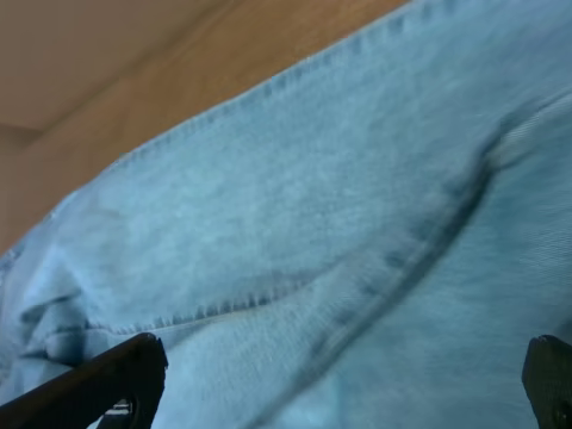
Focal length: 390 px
> Quick one: gripper-relative move to the denim located at (x=447, y=198), all three components? Use centimetres. No need to be exact. Answer in a sentence.
Using the gripper's own axes, the move from the fingertips to the denim located at (x=447, y=198) is 4 centimetres right, 1 centimetre up and 9 centimetres forward.
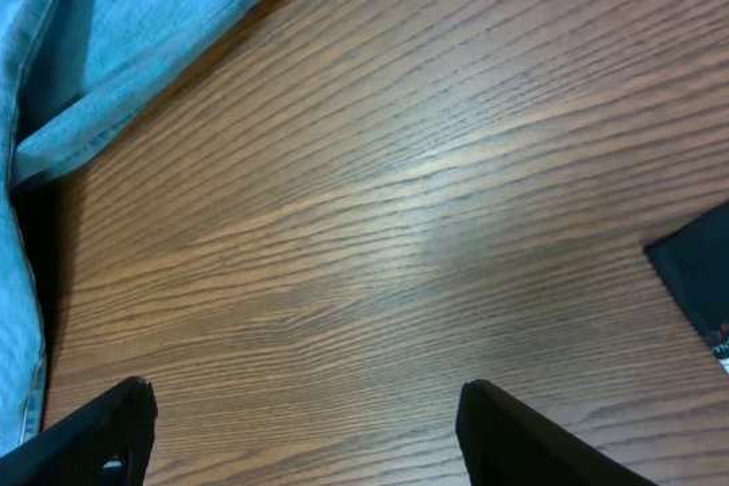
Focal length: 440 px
> Quick one: gripper-relative move to the denim located at (x=16, y=80), all three components? Use centimetres. No need to be exact. Answer in a sentence.
Using the gripper's own axes, the move from the fingertips to the denim located at (x=16, y=80) is 20 centimetres left, 5 centimetres up and 24 centimetres forward.
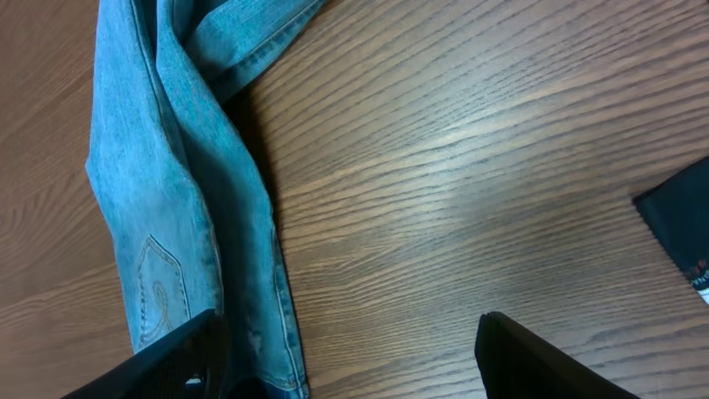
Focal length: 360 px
> Quick one: gripper-relative move to the denim located at (x=183, y=50), all three components? Use centimetres. No need to be exact. Answer in a sentence.
Using the gripper's own axes, the move from the fingertips to the denim located at (x=183, y=50) is 12 centimetres left, 6 centimetres up and 20 centimetres forward.
